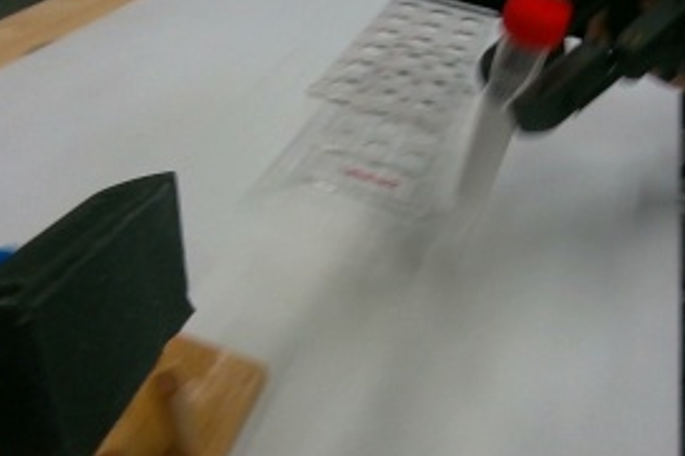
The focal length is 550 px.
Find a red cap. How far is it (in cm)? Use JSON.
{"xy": [537, 13], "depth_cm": 17.7}
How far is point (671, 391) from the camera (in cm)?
27.1
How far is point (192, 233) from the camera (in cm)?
31.5
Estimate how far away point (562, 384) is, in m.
0.268
